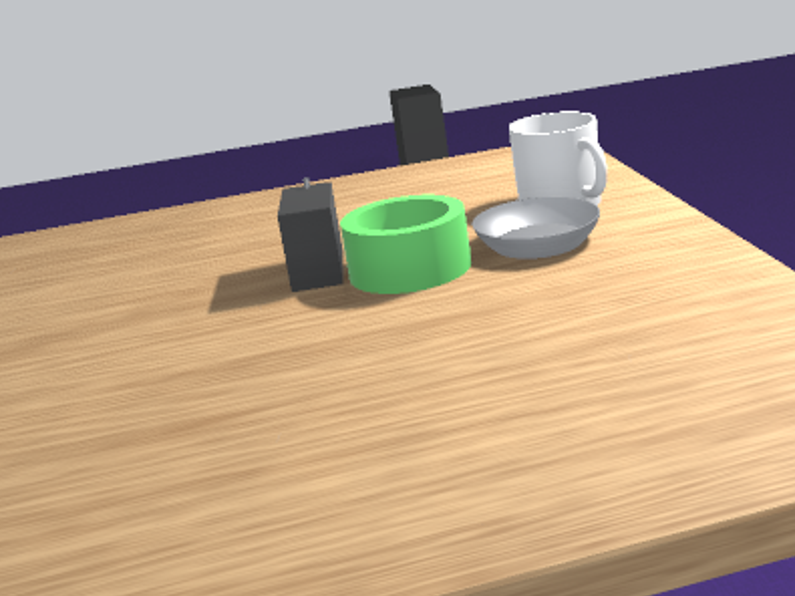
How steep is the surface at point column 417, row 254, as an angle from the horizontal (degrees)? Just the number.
90
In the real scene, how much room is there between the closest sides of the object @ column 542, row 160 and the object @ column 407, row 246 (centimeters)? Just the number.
9.9
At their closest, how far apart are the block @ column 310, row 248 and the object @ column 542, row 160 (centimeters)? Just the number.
16.8
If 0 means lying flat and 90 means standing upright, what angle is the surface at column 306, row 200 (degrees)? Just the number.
1
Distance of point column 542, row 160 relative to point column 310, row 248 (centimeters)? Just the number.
22.4
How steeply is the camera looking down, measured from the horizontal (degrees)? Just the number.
21
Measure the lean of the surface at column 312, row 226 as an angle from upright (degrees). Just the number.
0
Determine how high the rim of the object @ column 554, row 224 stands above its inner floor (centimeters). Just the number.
2.0
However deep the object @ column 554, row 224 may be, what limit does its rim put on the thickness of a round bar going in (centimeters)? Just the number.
10.4
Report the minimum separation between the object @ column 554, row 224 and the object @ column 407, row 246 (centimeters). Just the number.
0.8
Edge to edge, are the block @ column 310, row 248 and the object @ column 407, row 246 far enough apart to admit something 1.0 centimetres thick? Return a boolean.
false
